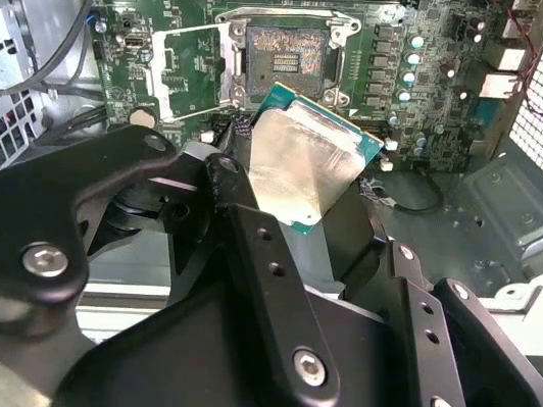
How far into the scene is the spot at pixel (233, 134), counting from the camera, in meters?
Close to 0.135 meters.
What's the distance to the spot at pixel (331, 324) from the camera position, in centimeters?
Estimated at 8.3 centimeters.
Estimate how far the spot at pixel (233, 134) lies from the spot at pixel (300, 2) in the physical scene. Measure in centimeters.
Best guess: 18.2 centimeters.
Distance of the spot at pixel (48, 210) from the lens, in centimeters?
It's about 6.9 centimeters away.
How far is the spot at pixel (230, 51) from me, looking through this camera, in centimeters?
Its depth is about 28.6 centimeters.
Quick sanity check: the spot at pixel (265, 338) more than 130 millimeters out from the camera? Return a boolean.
False
